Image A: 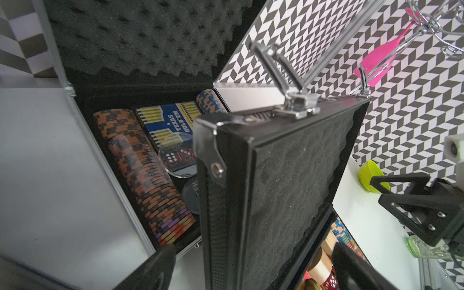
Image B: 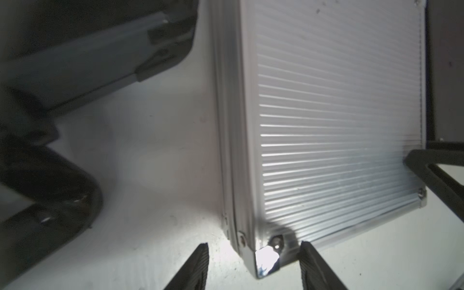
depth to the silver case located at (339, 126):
11.0 cm
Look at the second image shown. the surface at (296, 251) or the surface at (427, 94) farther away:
the surface at (427, 94)
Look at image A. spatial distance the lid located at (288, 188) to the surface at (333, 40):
75.9 cm
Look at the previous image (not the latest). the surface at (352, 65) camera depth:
64.3 cm
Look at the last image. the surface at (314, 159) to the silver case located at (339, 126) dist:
3.0 cm
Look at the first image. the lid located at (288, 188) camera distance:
12.8 cm
